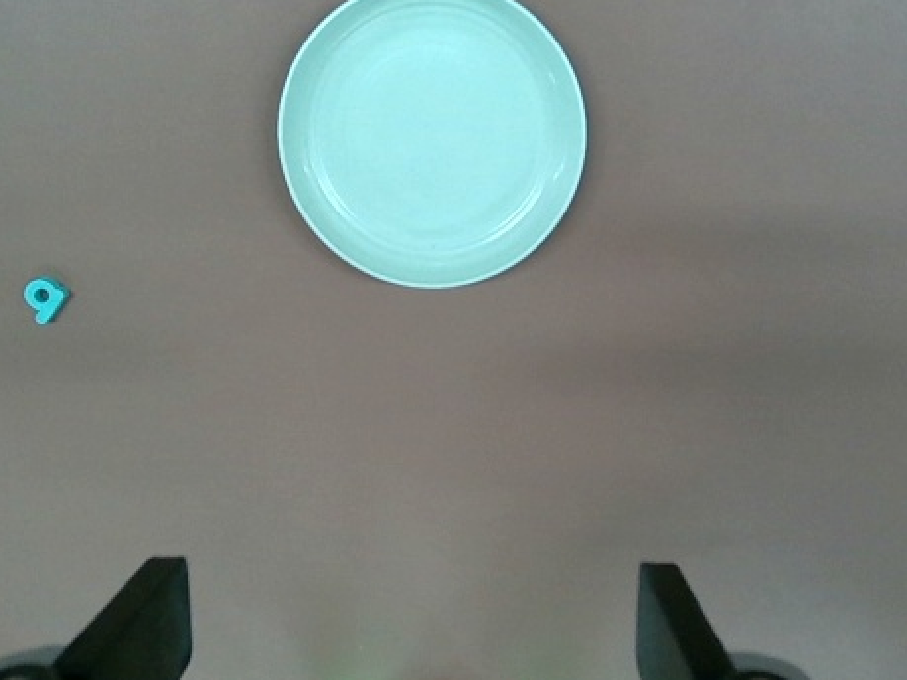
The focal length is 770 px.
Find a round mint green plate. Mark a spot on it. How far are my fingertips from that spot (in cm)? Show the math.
Where the fingertips would meet: pixel (421, 580), depth ≈ 16.4 cm
Round mint green plate: pixel (433, 109), depth ≈ 50.6 cm
Ahead = object depth - fingertip depth = 50.6 - 16.4 = 34.2 cm
Right of the fingertips ≈ -1.4 cm
Down from the fingertips ≈ -18.7 cm
Total distance = √(ahead² + right² + down²) = √(34.2² + (-1.4)² + (-18.7)²) = 39.0 cm
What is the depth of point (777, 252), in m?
0.551
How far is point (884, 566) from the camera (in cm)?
64.4
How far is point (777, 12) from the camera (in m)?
0.498
